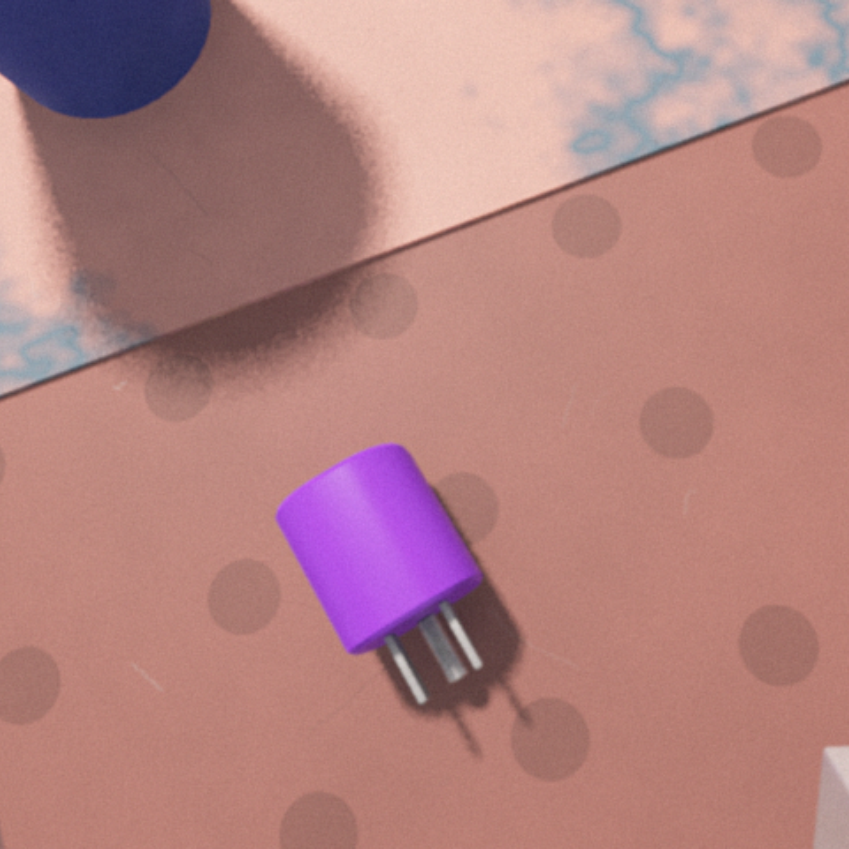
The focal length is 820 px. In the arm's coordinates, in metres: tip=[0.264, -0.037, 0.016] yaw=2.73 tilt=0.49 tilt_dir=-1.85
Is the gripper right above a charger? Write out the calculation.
Charger: pixel (382, 558)
Where the gripper would land: (486, 703)
Gap right in the image ≈ -0.017 m
Gap up in the image ≈ 0.031 m
Image right, in the arm's axes = (cos(yaw), sin(yaw)) = (cos(2.73), sin(2.73)) = (-0.916, 0.400)
Image up, in the arm's axes = (-sin(yaw), cos(yaw)) = (-0.400, -0.916)
Move = gap right · image right + gap up · image up = -0.017 · (-0.916, 0.400) + 0.031 · (-0.400, -0.916) = (0.003, -0.035) m
Goal = tip + move = (0.264, -0.037) + (0.003, -0.035) = (0.267, -0.072) m
Distance to move = √(0.003² + (-0.035)²) = 0.035 m
Lined up (within 0.02 m)? 0.035 ≥ 0.02, so no
